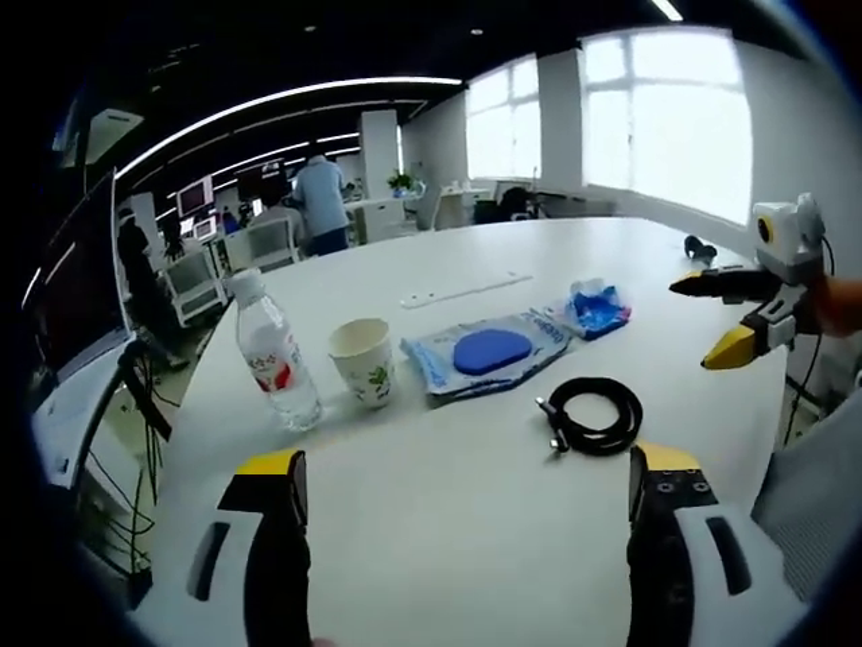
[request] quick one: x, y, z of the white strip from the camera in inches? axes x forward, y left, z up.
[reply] (22.2, -0.6, 3.3)
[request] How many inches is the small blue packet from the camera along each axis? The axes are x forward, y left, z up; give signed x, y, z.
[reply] (17.4, -9.1, 1.6)
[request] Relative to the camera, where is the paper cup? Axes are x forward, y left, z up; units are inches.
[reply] (10.3, 3.4, -1.1)
